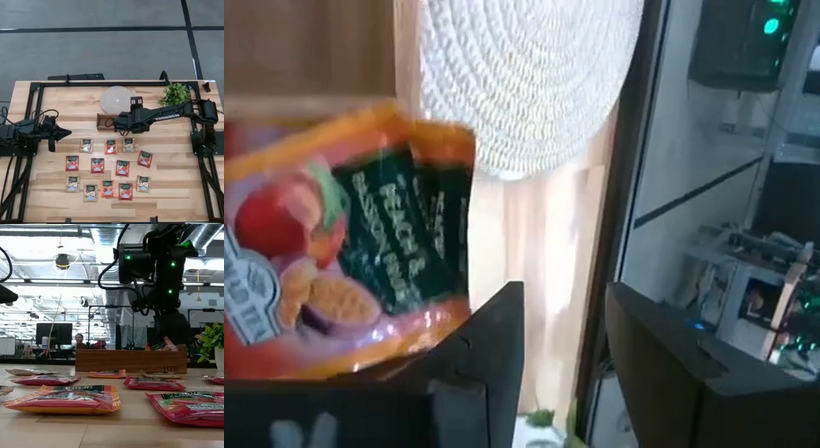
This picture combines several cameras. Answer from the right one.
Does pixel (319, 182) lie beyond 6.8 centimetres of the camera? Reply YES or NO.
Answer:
YES.
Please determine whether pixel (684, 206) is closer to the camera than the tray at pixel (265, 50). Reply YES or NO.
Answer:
NO.
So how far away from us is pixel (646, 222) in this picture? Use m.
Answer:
About 2.629 metres.
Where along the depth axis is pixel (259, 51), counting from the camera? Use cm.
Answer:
About 12.1 centimetres.
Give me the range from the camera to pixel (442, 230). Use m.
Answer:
About 0.119 metres.
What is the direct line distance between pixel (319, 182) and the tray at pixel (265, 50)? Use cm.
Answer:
About 5.1 centimetres.
